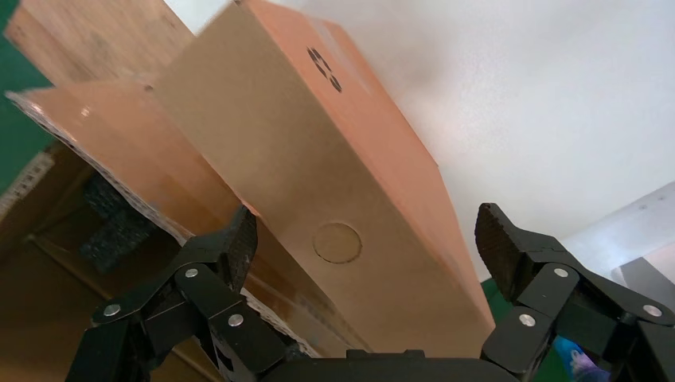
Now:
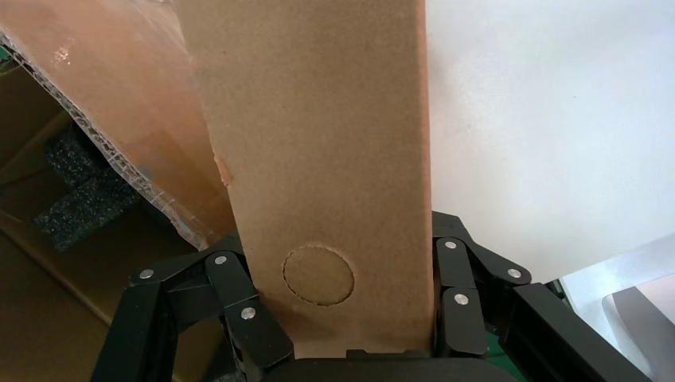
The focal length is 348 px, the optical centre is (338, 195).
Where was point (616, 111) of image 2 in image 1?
[556, 103]
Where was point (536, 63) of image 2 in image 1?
[477, 71]
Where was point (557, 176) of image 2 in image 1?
[515, 164]
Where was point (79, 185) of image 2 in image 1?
[112, 217]
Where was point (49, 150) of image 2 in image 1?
[85, 191]
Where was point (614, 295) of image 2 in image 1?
[621, 268]
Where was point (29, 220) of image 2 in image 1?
[75, 250]
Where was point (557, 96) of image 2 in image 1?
[501, 96]
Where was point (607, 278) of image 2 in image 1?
[612, 251]
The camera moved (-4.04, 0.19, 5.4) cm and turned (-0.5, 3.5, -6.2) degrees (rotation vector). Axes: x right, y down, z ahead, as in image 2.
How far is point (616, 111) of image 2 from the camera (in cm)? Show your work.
Same point in image 1: (556, 103)
Lens distortion: small
Corrected for the turn = (556, 103) rotated by (0.5, -3.5, 6.2) degrees = (536, 125)
Parallax in x = 536 - 616 = -80 px
Pixels from centre = 536 - 338 = 198 px
Depth = (focal length · move right - pixels from centre · move ahead) / parallax = (348 · (-4.04) - 198 · 5.4) / (-80) = (-1405.92 - 1069.2) / (-80) = -2475.12 / (-80) = 30.9 cm
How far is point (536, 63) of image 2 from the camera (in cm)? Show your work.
Same point in image 1: (477, 71)
Lens distortion: small
Corrected for the turn = (477, 71) rotated by (0.5, -3.5, 6.2) degrees = (466, 85)
Parallax in x = 466 - 536 = -70 px
Pixels from centre = 466 - 338 = 128 px
Depth = (focal length · move right - pixels from centre · move ahead) / parallax = (348 · (-4.04) - 128 · 5.4) / (-70) = (-1405.92 - 691.2) / (-70) = -2097.12 / (-70) = 30.0 cm
